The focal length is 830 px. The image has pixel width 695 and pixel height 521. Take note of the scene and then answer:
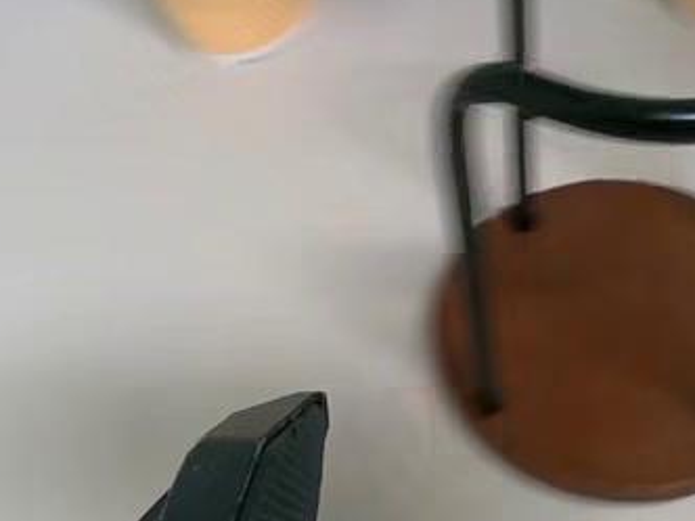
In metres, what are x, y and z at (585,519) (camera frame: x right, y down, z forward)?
(0.060, 0.066, 0.200)

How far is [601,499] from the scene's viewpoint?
0.663 feet

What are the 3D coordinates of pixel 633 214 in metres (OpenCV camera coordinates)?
(0.087, -0.014, 0.248)

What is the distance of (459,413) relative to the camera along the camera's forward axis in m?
0.23

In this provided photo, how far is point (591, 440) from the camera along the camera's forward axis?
0.21 metres

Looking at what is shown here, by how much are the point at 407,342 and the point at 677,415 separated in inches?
3.15

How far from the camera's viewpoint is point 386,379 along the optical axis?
23.8cm

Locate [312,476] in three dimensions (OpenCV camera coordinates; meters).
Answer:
(-0.004, 0.025, 0.096)

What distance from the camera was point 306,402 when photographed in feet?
0.32

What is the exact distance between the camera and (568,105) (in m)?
0.12

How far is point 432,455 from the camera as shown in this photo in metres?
0.22

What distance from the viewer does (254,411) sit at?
0.09 meters

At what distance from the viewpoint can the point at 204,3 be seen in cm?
32.7

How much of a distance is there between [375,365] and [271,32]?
16.1 centimetres
